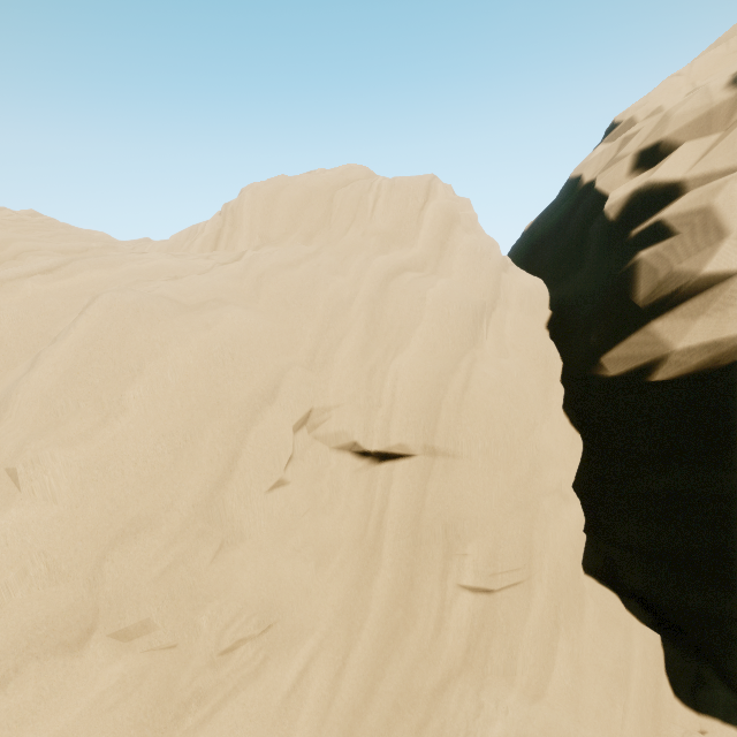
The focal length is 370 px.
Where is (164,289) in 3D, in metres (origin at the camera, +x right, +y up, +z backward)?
(-4.14, 1.60, -7.47)

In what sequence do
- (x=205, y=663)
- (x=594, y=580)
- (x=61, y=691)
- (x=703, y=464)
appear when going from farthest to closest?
(x=594, y=580)
(x=703, y=464)
(x=205, y=663)
(x=61, y=691)

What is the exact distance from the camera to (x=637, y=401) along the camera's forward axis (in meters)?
8.89

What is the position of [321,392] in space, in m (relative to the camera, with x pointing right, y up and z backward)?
(-1.02, -0.51, -8.02)

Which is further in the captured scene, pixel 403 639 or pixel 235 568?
pixel 403 639

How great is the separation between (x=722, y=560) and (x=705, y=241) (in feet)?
24.3

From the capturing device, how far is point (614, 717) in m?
7.16

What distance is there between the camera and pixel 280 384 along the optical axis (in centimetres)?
739

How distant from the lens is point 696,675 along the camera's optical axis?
945 centimetres

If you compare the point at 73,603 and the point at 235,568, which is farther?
the point at 235,568

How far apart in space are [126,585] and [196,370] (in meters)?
3.42

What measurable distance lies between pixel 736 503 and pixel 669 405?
2569 millimetres

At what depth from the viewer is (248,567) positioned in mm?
6508

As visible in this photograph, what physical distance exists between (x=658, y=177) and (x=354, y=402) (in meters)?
8.85

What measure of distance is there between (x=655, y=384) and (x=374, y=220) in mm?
8061

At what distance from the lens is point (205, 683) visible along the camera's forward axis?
18.1 ft

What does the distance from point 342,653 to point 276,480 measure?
131 inches

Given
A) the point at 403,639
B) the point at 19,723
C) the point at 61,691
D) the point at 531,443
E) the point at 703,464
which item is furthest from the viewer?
the point at 703,464

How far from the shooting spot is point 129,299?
6.57 metres

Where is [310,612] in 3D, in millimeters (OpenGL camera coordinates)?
(-1082, -4534, -6859)

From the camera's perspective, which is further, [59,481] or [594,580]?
[594,580]

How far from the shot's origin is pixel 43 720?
4.49 m

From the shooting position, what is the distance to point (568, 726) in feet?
21.7
